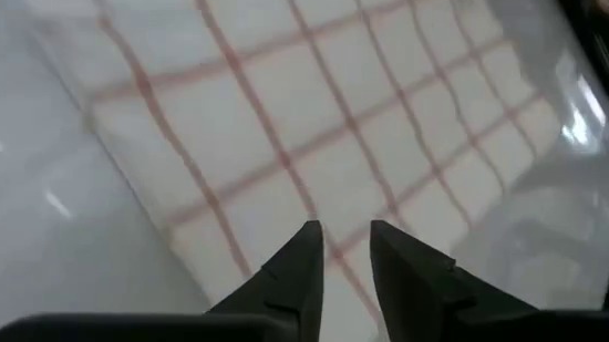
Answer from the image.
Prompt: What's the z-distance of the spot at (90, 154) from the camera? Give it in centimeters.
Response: around 17.6 centimeters

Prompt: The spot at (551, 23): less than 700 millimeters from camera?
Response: yes

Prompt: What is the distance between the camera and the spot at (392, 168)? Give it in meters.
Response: around 0.270 meters

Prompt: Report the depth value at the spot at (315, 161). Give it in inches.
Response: around 9.4 inches

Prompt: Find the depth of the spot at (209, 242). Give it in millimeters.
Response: around 196 millimeters

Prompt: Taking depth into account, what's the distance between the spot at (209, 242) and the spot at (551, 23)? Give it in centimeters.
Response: around 52.7 centimeters

